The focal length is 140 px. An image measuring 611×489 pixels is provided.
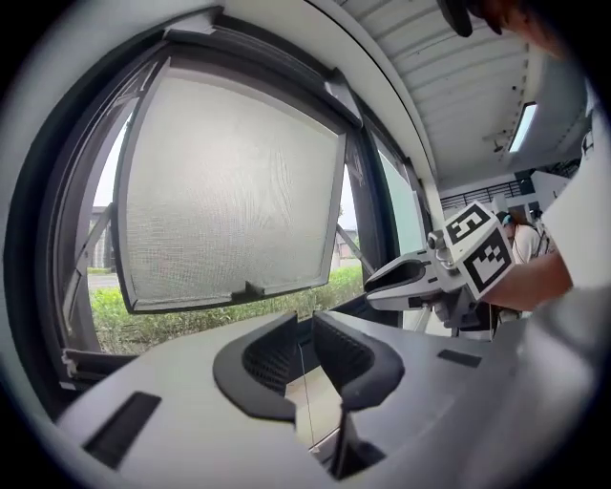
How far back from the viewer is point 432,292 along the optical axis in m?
0.126

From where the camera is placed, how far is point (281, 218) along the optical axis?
544 mm

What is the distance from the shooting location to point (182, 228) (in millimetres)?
350

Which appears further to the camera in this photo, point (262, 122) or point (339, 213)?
point (339, 213)

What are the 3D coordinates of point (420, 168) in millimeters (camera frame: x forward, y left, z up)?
(2021, -2126, 1350)

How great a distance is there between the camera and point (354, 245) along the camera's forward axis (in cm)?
61.8

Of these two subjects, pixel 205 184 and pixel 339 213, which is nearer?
pixel 205 184

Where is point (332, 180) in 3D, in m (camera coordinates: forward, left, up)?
(0.676, -0.145, 0.308)

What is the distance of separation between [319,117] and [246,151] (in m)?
0.377

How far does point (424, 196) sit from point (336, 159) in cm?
288.5

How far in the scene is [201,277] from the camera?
402mm

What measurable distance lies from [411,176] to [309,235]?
7.235ft

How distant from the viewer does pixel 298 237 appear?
0.611 metres

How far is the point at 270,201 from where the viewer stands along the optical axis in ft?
1.662

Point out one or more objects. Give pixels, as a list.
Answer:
- cord [306,392]

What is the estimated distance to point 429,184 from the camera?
226.2cm

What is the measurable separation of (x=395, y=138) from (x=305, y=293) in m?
2.132
